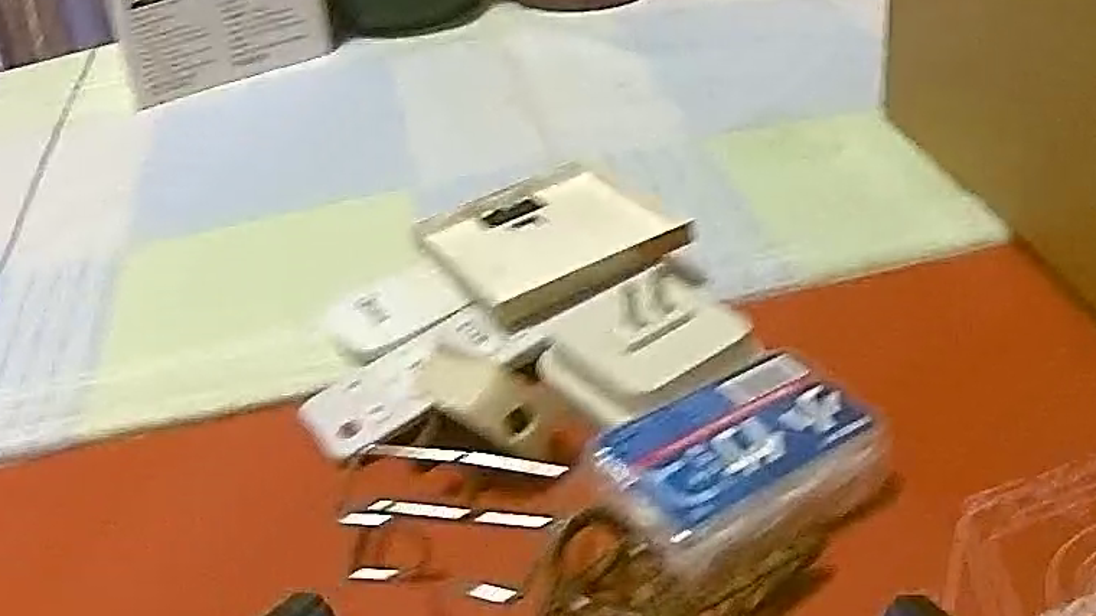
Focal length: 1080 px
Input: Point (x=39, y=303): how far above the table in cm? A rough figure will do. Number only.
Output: 0
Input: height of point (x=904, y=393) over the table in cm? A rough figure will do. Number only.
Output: 0
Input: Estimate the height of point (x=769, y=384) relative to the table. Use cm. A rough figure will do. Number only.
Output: 3
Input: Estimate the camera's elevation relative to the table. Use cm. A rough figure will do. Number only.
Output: 26
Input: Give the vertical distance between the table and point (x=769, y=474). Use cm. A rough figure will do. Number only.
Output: 3
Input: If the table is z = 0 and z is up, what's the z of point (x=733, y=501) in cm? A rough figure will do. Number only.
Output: 3
